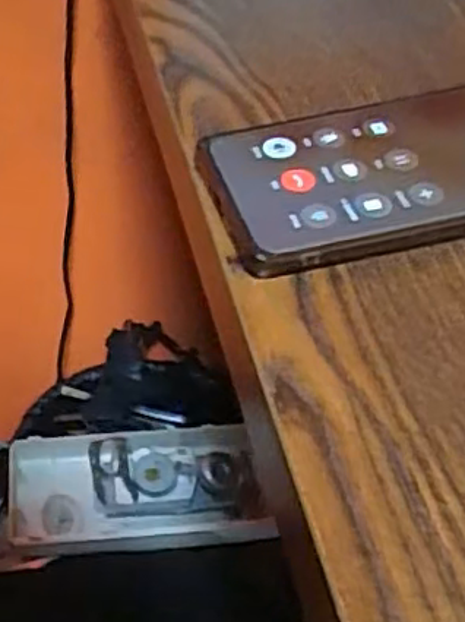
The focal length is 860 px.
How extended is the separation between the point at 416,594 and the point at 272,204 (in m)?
0.144

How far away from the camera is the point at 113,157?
0.793 metres

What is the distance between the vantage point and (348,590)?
0.233m

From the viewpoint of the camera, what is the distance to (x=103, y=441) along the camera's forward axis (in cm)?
77.3

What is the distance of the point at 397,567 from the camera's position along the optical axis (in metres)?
0.237

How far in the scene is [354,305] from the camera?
0.298m

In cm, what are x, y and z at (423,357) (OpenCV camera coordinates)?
(5.9, 1.5, 28.2)

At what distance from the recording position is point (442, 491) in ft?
0.834

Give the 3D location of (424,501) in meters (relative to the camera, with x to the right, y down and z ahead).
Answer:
(0.054, 0.054, 0.251)

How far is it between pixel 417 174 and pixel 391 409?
0.098 meters

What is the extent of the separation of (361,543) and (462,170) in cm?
15.1

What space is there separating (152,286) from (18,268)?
0.480ft

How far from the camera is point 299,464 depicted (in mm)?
259

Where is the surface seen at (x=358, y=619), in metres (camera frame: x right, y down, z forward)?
(0.032, 0.080, 0.227)

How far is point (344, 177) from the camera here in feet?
1.057

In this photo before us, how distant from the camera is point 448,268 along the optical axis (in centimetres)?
30.6
